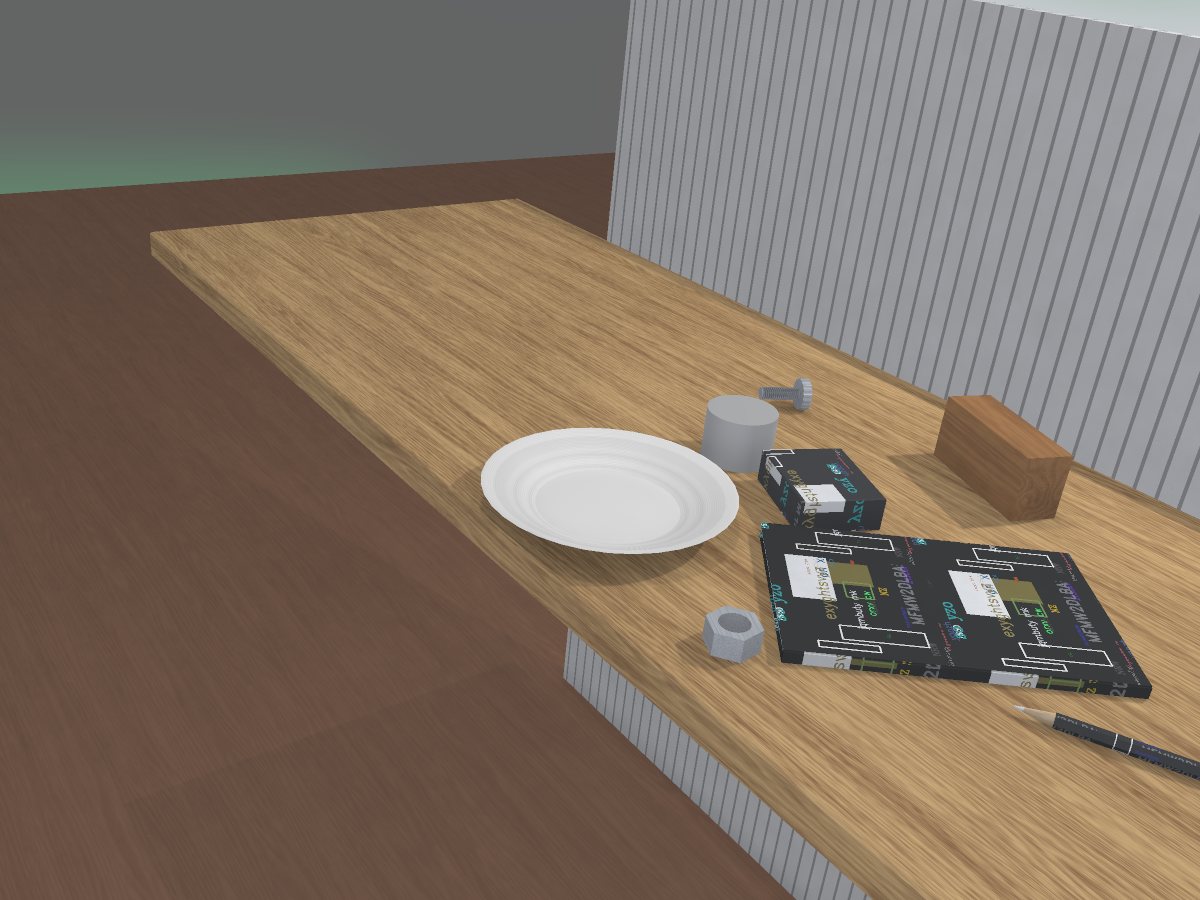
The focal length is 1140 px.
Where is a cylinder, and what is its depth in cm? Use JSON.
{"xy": [738, 432], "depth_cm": 90.0}
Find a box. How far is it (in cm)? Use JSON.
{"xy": [821, 489], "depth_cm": 84.4}
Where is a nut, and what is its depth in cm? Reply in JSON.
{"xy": [732, 634], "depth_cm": 68.6}
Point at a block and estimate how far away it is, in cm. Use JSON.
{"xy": [1002, 457], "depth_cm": 89.0}
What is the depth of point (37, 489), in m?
2.559
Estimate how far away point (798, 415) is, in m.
1.028
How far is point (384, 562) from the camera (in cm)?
242.8
